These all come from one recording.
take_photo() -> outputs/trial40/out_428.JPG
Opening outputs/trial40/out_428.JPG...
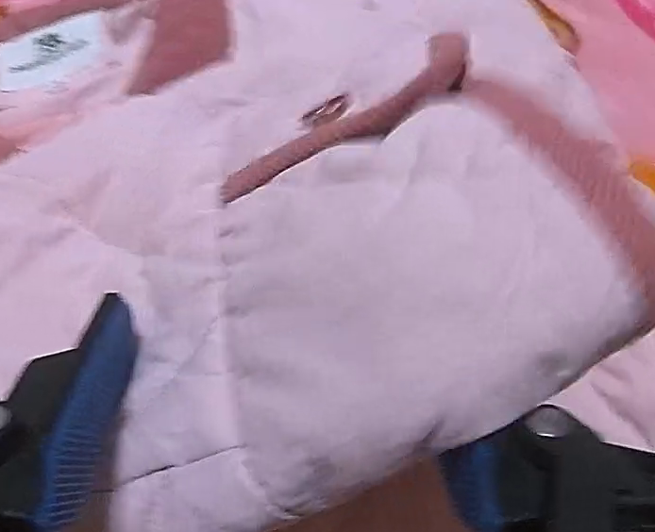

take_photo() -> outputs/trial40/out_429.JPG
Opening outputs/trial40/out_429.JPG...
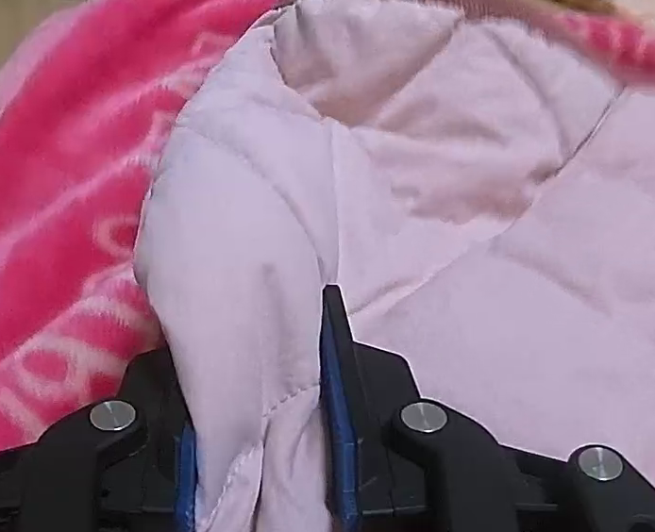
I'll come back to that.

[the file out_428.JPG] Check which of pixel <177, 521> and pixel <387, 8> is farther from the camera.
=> pixel <387, 8>
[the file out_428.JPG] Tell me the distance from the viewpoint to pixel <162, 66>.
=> 28.6 centimetres
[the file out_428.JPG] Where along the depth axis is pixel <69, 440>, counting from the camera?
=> 7.8 centimetres
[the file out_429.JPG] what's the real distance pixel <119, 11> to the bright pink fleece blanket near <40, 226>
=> 16.8 centimetres
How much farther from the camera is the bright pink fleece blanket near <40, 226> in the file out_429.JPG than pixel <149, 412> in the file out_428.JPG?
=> 14.5 centimetres
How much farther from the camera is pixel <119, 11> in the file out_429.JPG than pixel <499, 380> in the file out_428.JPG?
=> 24.1 centimetres
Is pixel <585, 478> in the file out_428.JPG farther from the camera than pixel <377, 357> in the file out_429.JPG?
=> no
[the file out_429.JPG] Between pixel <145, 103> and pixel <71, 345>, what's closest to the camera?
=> pixel <71, 345>
